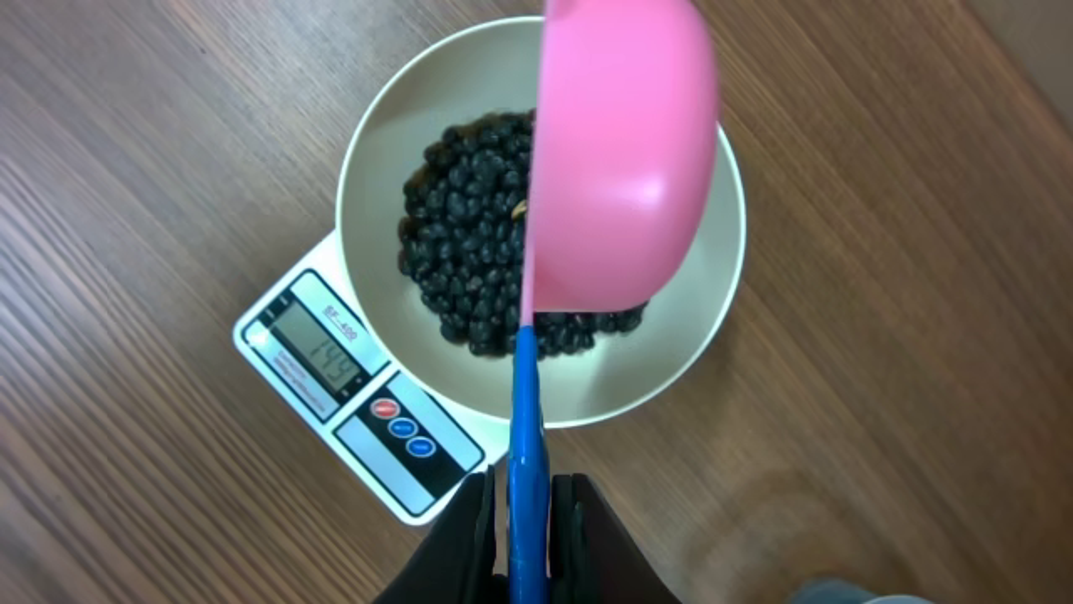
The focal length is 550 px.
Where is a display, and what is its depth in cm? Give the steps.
Location: (295, 326)
Edges: (284, 313), (348, 381)
Span in pixels = √((348 − 284)² + (381 − 313)²) = 93 px
True span ≈ 5.1 cm
Distance from the camera = focal length × true span ÷ span in pixels = 550 × 5.1 ÷ 93 = 30.2 cm
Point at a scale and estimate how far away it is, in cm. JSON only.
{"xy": [411, 442], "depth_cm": 29.7}
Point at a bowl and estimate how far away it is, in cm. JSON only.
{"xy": [471, 78], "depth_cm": 24.5}
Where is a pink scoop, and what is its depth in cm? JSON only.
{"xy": [627, 103], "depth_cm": 10.2}
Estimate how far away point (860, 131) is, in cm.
34.0
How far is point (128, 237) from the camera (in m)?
0.307
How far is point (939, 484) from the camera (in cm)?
34.2
